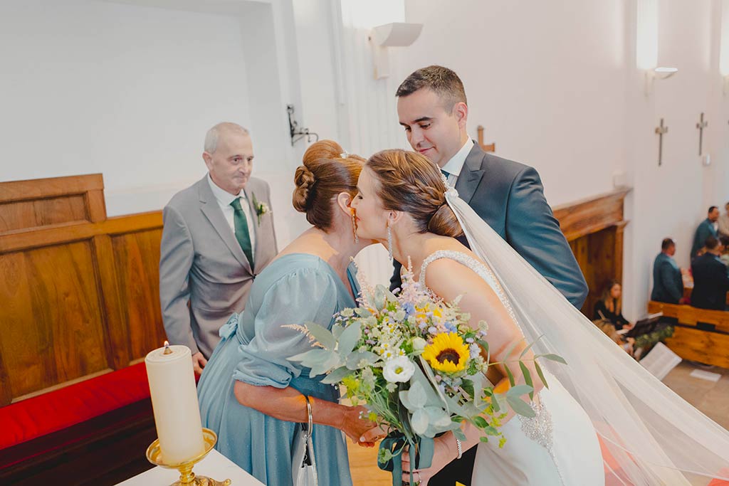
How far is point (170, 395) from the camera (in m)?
1.057
